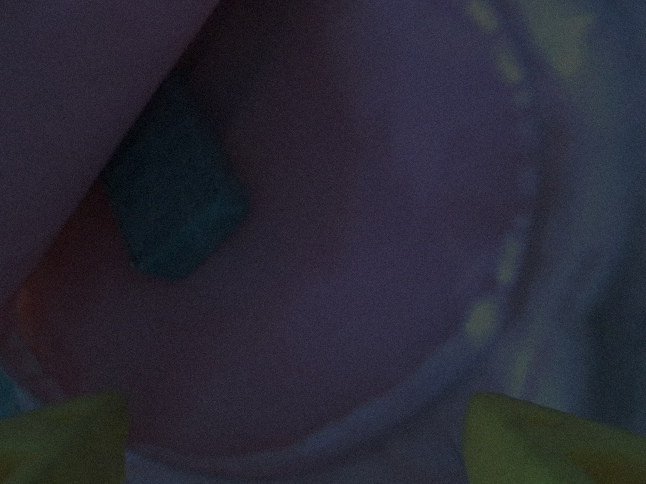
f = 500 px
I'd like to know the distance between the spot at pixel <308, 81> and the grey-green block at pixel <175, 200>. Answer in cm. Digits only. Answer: 9.1
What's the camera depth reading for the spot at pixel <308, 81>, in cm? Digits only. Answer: 25.3
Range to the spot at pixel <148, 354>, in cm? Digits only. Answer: 25.3
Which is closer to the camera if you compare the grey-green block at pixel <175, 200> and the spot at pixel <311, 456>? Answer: spot at pixel <311, 456>
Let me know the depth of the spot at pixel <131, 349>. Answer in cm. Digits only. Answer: 25.5
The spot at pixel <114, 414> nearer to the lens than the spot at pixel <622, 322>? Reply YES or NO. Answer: YES
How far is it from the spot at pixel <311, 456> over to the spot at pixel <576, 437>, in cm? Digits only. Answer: 14.3
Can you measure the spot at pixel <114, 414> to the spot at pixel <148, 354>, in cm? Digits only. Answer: 17.9
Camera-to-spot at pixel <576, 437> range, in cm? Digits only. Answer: 7.5
